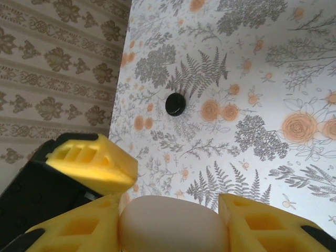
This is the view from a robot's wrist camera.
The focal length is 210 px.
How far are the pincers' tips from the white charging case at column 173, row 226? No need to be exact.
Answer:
25 millimetres
